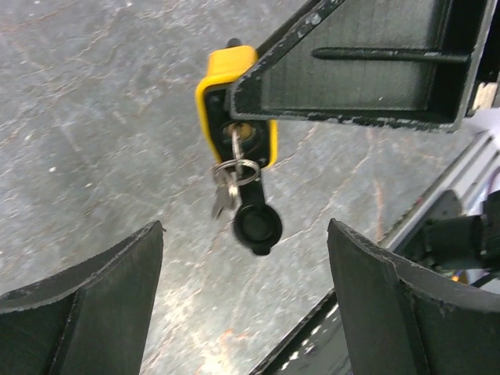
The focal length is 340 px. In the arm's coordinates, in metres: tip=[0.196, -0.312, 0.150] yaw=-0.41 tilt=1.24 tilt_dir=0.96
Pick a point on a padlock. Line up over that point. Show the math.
Padlock: pixel (215, 94)
Going straight down, the gripper lands at: (246, 230)
Error right in the picture ≈ -0.028 m
Error up in the picture ≈ 0.046 m
Picture right, in the arm's axes = (cos(yaw), sin(yaw)) = (cos(-0.41), sin(-0.41)) = (0.917, -0.399)
Picture up, in the arm's axes = (-sin(yaw), cos(yaw)) = (0.399, 0.917)
Move = error right × picture right + error up × picture up = -0.028 × (0.917, -0.399) + 0.046 × (0.399, 0.917) = (-0.007, 0.053) m
Target = tip + move = (0.196, -0.312) + (-0.007, 0.053) = (0.189, -0.259) m
Distance to move = √((-0.007)² + 0.053²) = 0.053 m
Lined up before moving (within 0.02 m)? 0.053 ≥ 0.02, so no
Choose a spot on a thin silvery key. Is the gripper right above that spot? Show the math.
Thin silvery key: pixel (235, 144)
Going straight down, the gripper lands at: (246, 230)
Error right in the picture ≈ -0.015 m
Error up in the picture ≈ 0.030 m
Picture right, in the arm's axes = (cos(yaw), sin(yaw)) = (cos(-0.41), sin(-0.41)) = (0.917, -0.399)
Picture up, in the arm's axes = (-sin(yaw), cos(yaw)) = (0.399, 0.917)
Move = error right × picture right + error up × picture up = -0.015 × (0.917, -0.399) + 0.030 × (0.399, 0.917) = (-0.002, 0.033) m
Target = tip + move = (0.196, -0.312) + (-0.002, 0.033) = (0.194, -0.279) m
Distance to move = √((-0.002)² + 0.033²) = 0.033 m
Lined up (within 0.02 m)? 0.033 ≥ 0.02, so no
